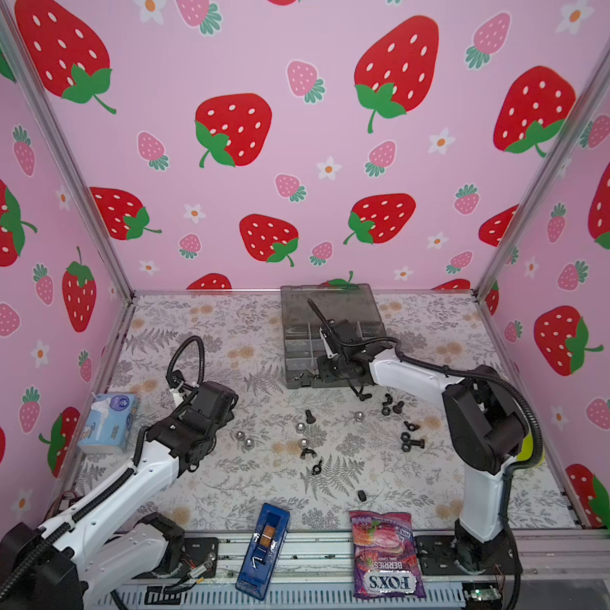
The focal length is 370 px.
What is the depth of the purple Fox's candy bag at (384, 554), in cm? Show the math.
Edge pixels: (352, 555), (417, 552)
Actual size ≈ 12.9 cm
Apparent size = √((417 - 352)² + (555 - 552)²) = 65 px
Depth = focal length × actual size / apparent size = 370 × 12.9 / 65 = 73.4 cm
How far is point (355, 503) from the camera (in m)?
0.82
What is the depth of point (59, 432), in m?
0.92
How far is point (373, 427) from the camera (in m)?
0.94
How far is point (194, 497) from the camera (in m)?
0.83
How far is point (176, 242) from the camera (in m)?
1.12
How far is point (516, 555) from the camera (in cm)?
75.3
